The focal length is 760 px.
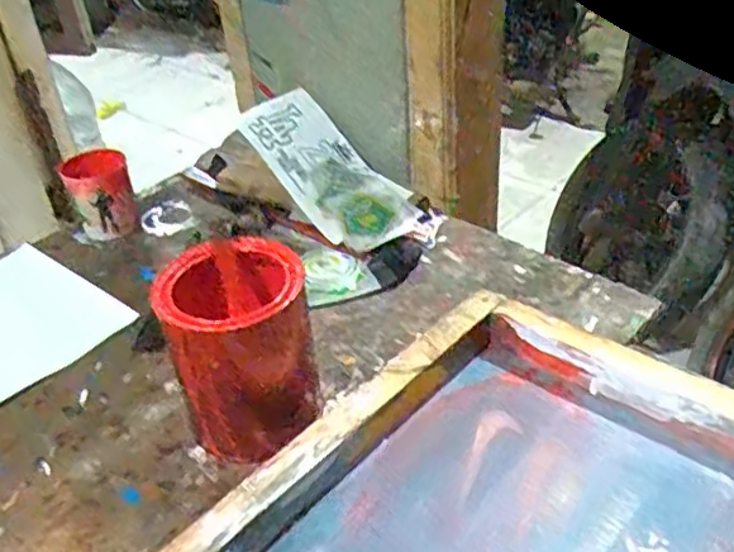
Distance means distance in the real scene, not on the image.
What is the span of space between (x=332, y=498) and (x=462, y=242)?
363mm

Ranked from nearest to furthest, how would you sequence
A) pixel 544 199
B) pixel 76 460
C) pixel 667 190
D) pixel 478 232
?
pixel 76 460, pixel 478 232, pixel 667 190, pixel 544 199

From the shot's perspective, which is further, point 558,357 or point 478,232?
point 478,232

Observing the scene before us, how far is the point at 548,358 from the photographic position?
0.63 metres

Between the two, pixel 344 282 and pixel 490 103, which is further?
pixel 490 103

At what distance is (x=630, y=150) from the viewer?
1.62 meters

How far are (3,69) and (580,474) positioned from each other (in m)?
1.45

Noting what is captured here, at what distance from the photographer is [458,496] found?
1.761 ft

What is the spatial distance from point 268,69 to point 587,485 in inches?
26.30

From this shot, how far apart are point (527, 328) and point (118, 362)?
379 millimetres

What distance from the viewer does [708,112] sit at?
148.5cm

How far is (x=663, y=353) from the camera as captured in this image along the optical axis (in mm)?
1469

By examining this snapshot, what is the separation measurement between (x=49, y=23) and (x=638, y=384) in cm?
162.4

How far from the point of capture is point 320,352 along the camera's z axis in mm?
687

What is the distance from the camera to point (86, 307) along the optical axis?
113.6cm

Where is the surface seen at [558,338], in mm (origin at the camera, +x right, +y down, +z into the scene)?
(157, 51, 622)

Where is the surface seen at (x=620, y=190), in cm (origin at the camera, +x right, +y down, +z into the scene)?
(54.9, -18.5, 164.2)

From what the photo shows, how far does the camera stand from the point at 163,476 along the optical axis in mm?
583

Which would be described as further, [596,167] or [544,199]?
[544,199]

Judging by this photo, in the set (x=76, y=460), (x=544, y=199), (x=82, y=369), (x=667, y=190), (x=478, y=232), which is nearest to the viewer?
(x=76, y=460)

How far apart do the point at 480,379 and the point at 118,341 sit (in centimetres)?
34.7

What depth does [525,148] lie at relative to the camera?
2.40m

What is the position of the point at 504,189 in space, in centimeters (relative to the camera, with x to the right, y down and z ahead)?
(39.2, -24.7, 216.7)
